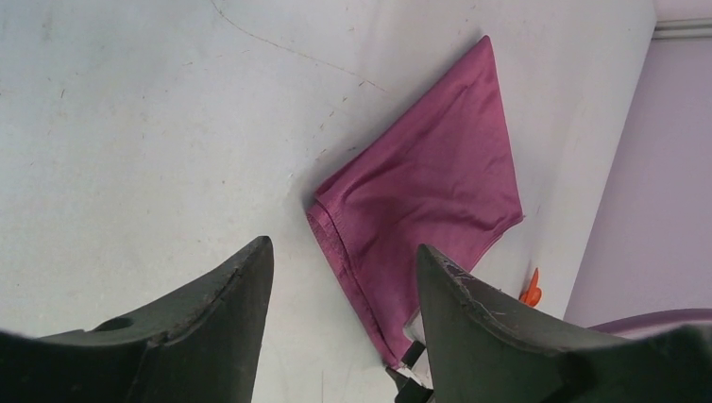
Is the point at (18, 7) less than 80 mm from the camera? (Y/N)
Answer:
N
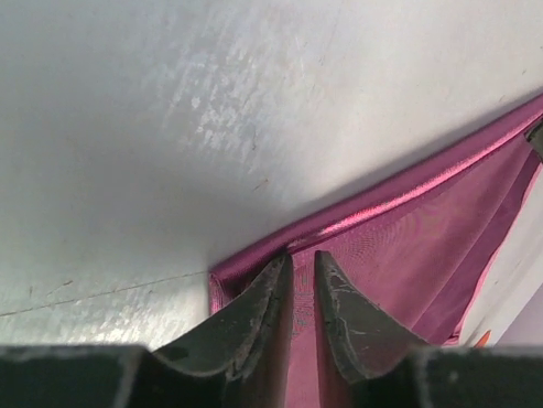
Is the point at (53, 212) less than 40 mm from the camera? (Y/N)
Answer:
N
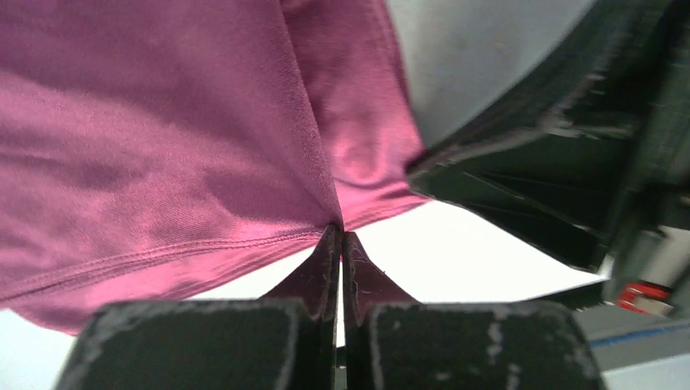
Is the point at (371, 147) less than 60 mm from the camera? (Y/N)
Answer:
N
